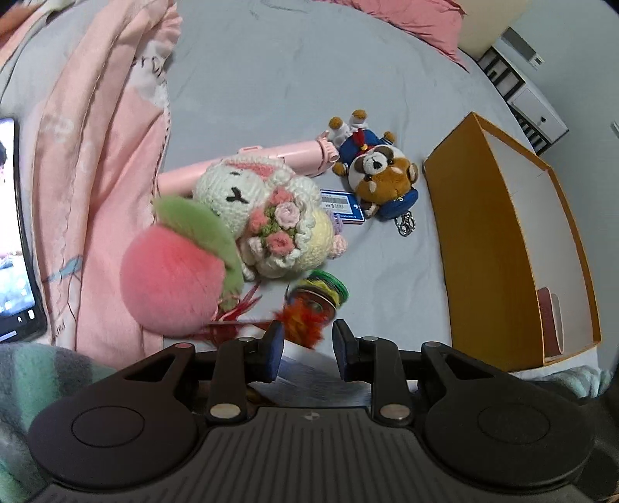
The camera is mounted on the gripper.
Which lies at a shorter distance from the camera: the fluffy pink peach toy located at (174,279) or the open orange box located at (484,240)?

fluffy pink peach toy

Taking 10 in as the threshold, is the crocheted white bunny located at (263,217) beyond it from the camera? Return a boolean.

False

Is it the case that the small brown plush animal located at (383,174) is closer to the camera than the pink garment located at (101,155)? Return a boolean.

False

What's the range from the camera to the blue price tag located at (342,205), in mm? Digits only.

276

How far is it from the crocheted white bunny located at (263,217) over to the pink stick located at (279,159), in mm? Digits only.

75

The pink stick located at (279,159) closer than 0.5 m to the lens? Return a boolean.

True

